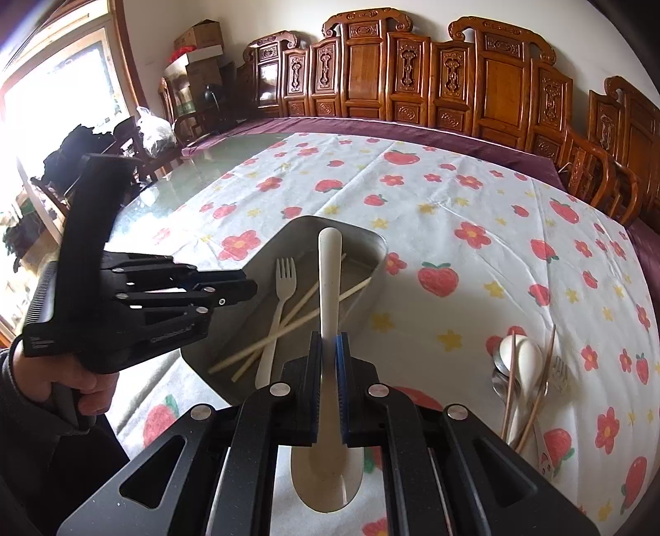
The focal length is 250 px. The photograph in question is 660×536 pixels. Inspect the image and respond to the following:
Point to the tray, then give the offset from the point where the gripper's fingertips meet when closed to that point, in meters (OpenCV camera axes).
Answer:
[381, 248], offset (0.052, -0.067, 0.123)

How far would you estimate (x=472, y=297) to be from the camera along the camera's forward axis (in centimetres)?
24.9

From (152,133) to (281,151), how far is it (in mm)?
1506

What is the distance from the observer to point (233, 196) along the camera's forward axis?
18.47 inches

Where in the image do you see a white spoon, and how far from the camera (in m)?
(330,263), 0.105 m

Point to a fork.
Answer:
(558, 377)

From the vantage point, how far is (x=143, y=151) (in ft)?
3.818

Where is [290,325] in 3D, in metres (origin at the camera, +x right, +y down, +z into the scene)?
(-0.039, 0.048, 0.253)

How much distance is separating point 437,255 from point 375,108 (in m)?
1.156

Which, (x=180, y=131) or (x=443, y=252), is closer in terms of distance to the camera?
(x=443, y=252)

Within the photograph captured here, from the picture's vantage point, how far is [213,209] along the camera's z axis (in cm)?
44.9

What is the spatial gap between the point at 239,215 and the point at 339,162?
0.242 metres

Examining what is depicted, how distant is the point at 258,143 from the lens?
0.696 m

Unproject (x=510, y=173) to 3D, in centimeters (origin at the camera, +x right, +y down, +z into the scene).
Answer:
(41.1, -23.7, 43.0)

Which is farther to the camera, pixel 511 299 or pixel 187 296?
pixel 511 299

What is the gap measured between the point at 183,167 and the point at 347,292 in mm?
778

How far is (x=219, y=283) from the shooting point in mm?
175

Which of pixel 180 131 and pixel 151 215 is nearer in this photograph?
pixel 151 215

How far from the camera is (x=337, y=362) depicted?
3.96 inches

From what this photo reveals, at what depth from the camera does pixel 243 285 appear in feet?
0.631
